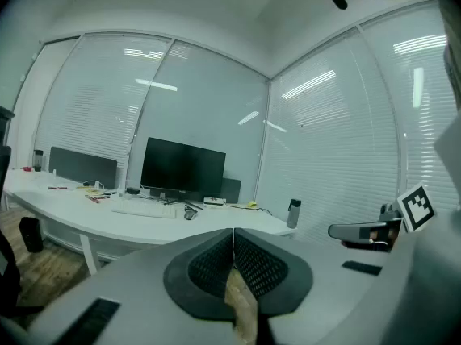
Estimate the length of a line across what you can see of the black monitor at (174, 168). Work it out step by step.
Physical size ≈ 61.6 cm
Endpoints: (143, 162), (222, 178)
Size in the image = √((222 - 143)² + (178 - 162)²) = 81 px
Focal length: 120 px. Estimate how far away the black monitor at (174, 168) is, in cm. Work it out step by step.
Depth = focal length · physical size / size in the image = 120 · 61.6 / 81 = 91.3 cm
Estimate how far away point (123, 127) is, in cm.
77.1
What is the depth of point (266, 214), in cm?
102.1
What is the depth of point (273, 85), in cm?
134.6
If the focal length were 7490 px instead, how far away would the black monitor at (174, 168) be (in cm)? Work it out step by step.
Depth = focal length · physical size / size in the image = 7490 · 61.6 / 81 = 5696.1 cm
